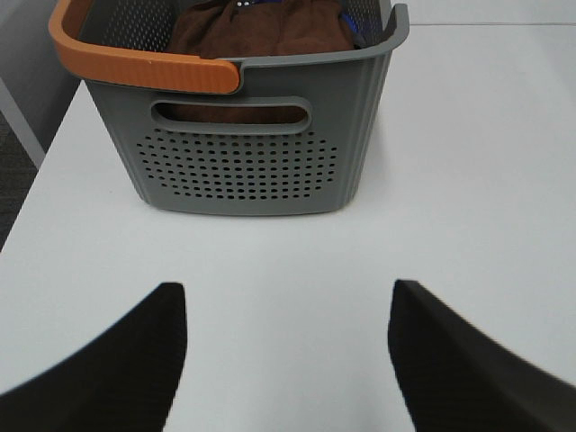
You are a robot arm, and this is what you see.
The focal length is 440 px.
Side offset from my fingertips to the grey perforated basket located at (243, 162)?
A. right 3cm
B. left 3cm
B.
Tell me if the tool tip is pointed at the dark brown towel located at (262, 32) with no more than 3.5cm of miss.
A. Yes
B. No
B.
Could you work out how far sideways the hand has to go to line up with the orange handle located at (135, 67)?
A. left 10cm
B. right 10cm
A.
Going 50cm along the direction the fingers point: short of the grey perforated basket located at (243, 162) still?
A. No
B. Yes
A.
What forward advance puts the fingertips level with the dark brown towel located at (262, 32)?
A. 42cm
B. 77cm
A.
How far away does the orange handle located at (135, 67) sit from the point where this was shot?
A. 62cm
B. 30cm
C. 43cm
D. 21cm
B.
